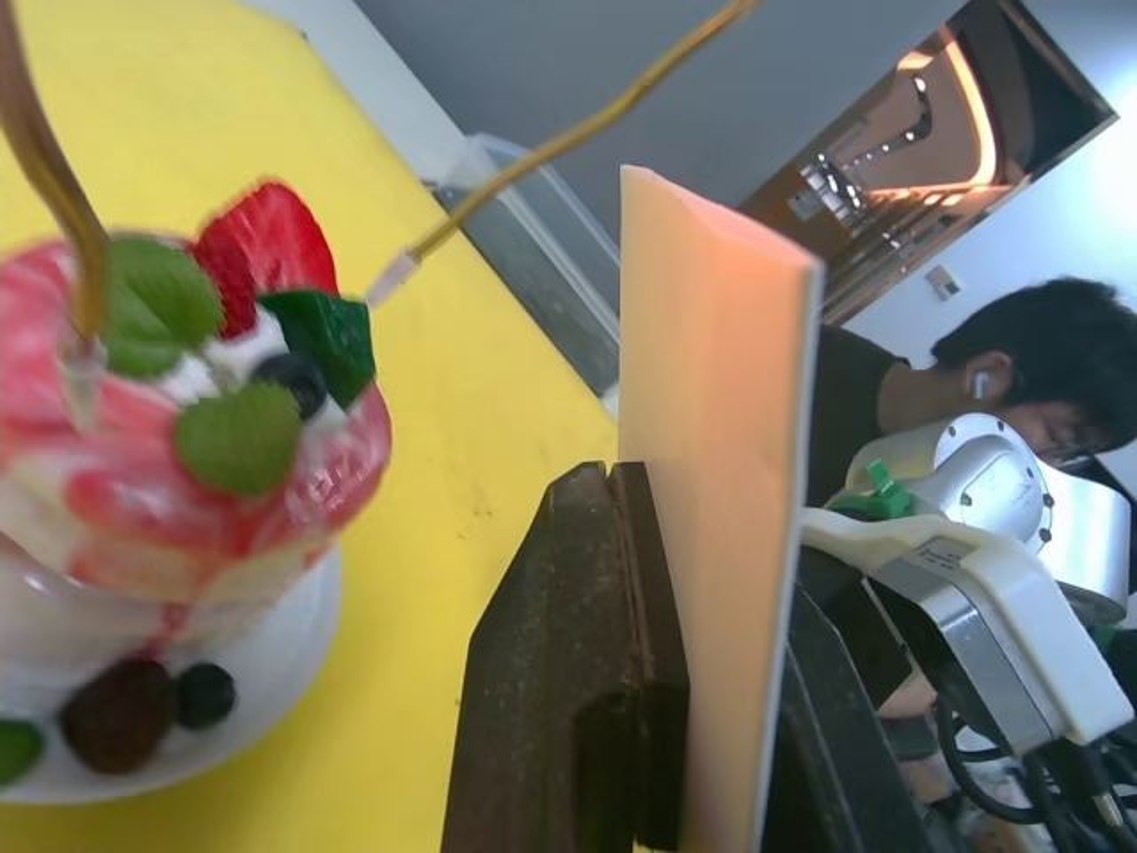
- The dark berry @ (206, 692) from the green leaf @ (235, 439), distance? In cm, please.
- My estimate is 6.2 cm.
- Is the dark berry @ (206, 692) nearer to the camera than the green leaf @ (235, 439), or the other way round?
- The green leaf is nearer.
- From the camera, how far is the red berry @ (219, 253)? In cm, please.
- I'd say 13.3 cm.
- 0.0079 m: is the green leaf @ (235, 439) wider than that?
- Yes.
